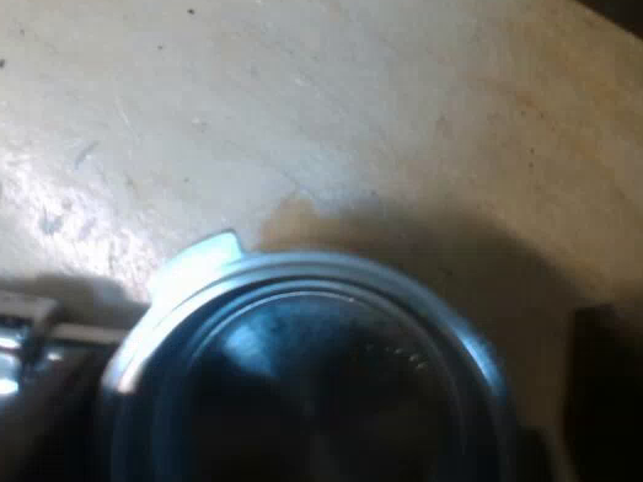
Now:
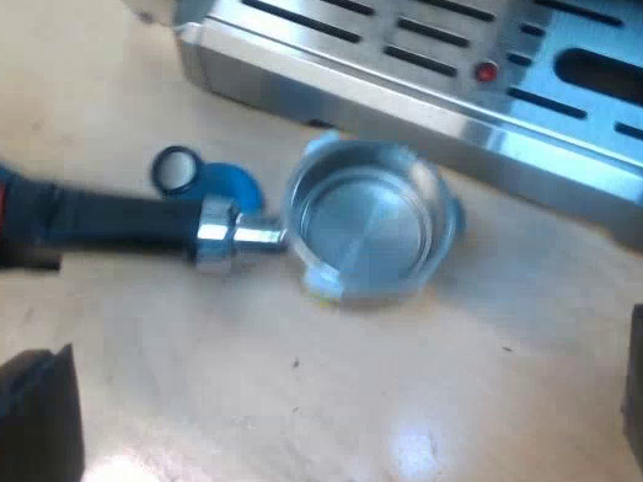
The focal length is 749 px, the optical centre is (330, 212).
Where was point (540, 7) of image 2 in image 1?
out of view
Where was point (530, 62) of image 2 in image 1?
out of view
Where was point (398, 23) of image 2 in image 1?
out of view
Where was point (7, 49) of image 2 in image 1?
out of view
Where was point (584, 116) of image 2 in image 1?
out of view
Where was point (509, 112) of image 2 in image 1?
out of view
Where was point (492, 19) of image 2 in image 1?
out of view
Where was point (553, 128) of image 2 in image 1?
out of view
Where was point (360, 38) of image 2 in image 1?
out of view
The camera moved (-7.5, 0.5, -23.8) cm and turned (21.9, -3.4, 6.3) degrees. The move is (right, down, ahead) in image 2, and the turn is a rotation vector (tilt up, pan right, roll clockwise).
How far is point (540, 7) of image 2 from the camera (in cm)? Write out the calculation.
In image 1: out of view, so can't triangulate
Depth ≈ 34.4 cm
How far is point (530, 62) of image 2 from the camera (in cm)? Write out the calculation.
In image 1: out of view, so can't triangulate
Depth ≈ 33.7 cm
